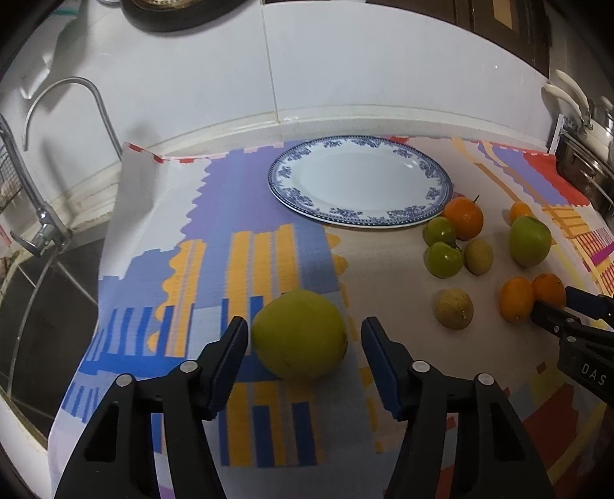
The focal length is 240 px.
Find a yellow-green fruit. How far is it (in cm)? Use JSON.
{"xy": [299, 334], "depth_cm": 10.1}
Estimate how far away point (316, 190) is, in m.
0.246
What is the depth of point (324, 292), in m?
0.166
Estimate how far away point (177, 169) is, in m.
0.308
